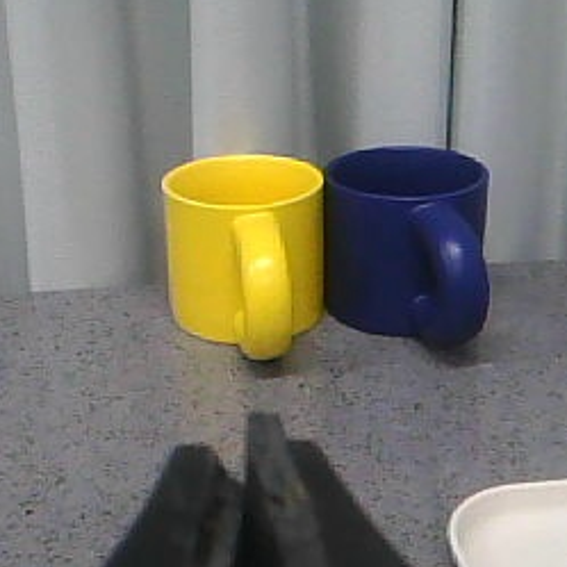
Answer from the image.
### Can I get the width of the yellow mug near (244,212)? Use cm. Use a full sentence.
Edge to edge, the yellow mug near (244,212) spans 8.3 centimeters.

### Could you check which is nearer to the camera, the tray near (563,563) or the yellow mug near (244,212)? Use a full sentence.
Of the two, the tray near (563,563) and the yellow mug near (244,212), the one nearest the camera is the tray.

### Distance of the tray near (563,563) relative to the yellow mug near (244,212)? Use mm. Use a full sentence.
From the yellow mug near (244,212) to the tray near (563,563) it is 234 millimeters.

